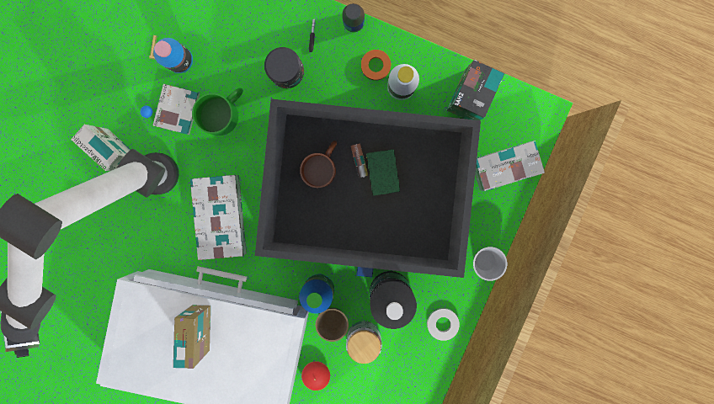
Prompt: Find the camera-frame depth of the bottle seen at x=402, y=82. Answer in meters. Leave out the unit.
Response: 1.81

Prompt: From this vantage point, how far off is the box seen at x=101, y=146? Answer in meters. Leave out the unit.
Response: 1.86

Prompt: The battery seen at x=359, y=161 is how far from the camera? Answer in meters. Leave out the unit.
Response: 2.01

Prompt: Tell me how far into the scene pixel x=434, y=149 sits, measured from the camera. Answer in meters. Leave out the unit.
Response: 2.03

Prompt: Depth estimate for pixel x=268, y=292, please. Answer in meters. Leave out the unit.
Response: 2.04

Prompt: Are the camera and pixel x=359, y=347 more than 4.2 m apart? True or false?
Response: false

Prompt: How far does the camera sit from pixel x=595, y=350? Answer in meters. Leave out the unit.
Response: 2.79

